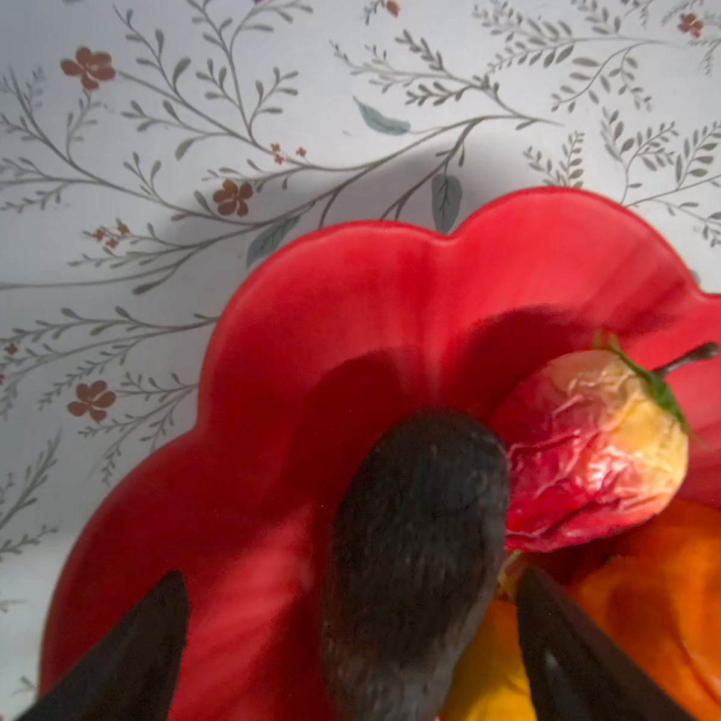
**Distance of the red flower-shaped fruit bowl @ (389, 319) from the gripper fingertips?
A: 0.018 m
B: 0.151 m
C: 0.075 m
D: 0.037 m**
C

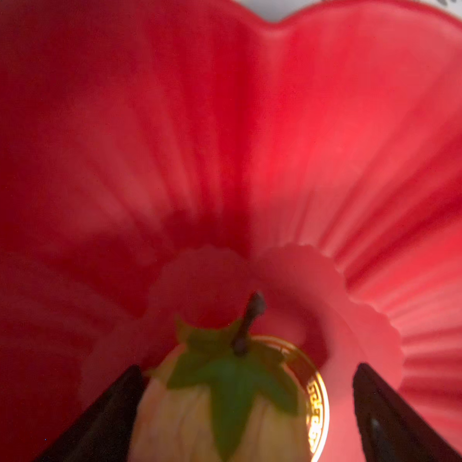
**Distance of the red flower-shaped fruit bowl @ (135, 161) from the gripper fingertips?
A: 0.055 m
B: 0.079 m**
B

